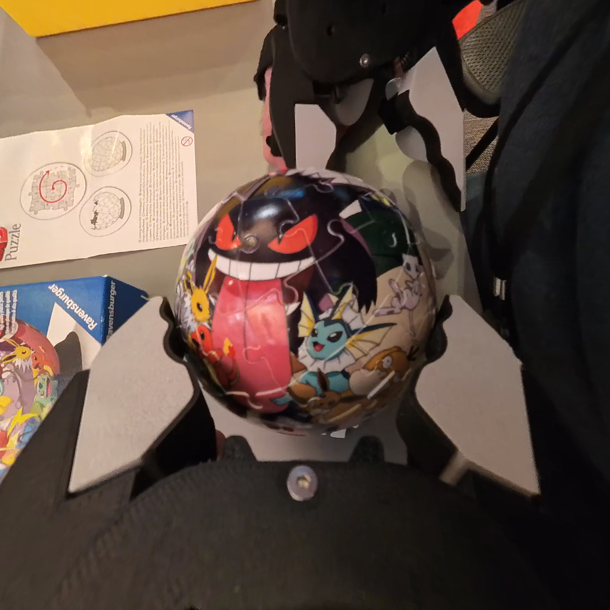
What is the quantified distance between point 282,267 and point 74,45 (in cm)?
43.3

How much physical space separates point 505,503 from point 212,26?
44.5cm

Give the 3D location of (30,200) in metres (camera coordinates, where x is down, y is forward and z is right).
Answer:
(-0.101, 0.249, -0.267)

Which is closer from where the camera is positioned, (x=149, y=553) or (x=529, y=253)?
(x=149, y=553)

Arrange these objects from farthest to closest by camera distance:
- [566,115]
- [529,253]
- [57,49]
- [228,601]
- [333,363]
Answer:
[57,49], [529,253], [566,115], [333,363], [228,601]

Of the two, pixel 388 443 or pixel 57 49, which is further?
pixel 57 49

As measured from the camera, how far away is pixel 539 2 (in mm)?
131

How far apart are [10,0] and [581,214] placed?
0.525m

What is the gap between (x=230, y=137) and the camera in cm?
25.4

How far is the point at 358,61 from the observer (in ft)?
0.459

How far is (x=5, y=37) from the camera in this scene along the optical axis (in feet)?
0.976

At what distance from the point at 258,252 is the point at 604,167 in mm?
154

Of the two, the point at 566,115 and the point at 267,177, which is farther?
the point at 566,115

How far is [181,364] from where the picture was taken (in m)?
0.079

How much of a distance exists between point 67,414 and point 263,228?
7.4 centimetres

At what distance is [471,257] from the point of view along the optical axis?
0.756ft

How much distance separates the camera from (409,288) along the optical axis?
3.53 inches

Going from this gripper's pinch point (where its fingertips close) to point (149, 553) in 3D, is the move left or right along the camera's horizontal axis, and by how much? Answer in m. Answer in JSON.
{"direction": "left", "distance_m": 0.025}

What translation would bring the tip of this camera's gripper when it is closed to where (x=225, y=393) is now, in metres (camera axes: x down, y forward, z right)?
(0.044, -0.046, -0.030)

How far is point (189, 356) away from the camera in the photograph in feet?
0.338

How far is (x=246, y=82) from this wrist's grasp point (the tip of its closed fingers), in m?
0.262

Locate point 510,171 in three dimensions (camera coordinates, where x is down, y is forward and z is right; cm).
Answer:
(-7.9, 15.2, 12.2)

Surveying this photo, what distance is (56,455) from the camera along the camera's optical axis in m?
0.057

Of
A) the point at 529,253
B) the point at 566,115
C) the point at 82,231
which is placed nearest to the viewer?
the point at 566,115

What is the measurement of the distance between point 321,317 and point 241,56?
0.340 m

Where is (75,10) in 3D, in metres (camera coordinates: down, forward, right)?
(-0.317, 0.275, -0.247)

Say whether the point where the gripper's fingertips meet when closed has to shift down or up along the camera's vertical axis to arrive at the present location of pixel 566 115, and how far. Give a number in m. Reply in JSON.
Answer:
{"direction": "up", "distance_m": 0.083}
